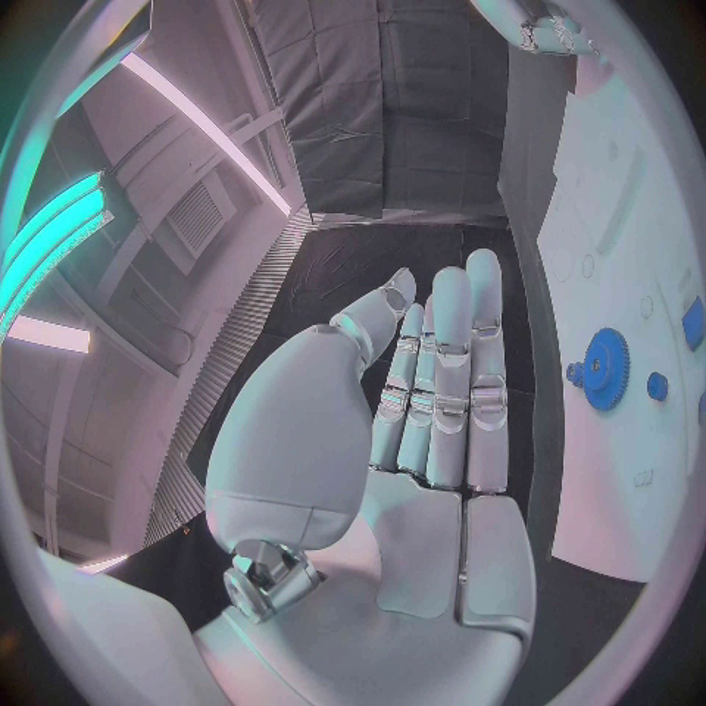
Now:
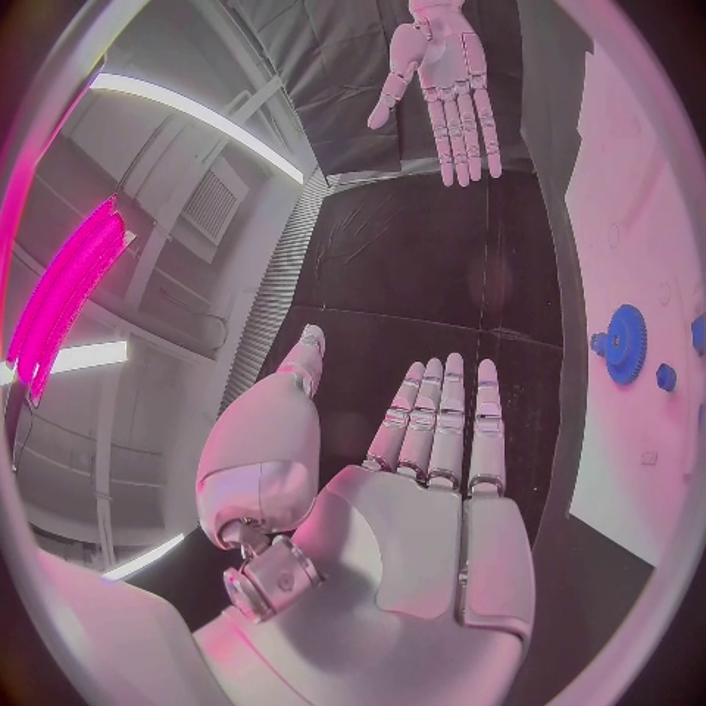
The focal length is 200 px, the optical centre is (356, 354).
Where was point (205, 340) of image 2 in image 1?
[170, 354]
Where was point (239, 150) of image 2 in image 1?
[232, 170]
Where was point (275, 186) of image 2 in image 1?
[262, 213]
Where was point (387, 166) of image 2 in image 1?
[370, 213]
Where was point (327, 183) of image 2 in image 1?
[311, 220]
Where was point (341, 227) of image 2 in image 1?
[320, 263]
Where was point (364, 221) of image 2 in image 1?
[342, 260]
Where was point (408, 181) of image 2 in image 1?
[387, 229]
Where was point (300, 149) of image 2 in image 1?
[291, 182]
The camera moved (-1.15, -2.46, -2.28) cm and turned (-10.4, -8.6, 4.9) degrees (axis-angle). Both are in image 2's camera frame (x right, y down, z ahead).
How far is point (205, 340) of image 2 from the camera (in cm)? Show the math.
In image 1: (170, 354)
Lens distortion: too large to triangulate
Depth by eye: about 141.3 cm
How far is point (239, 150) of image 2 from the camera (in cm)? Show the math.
In image 1: (232, 170)
Lens distortion: too large to triangulate
Depth by eye: about 138.5 cm
